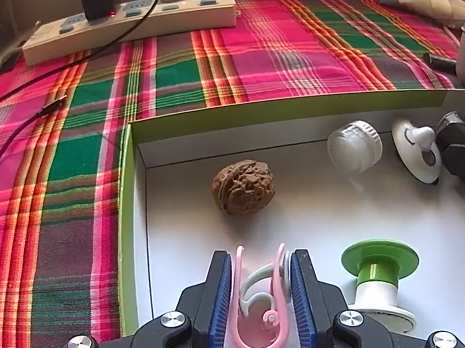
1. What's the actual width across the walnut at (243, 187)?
2.9 cm
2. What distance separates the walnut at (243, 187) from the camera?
13.5 cm
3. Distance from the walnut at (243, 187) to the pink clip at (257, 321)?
5.7 cm
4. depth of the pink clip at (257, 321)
10.9 cm
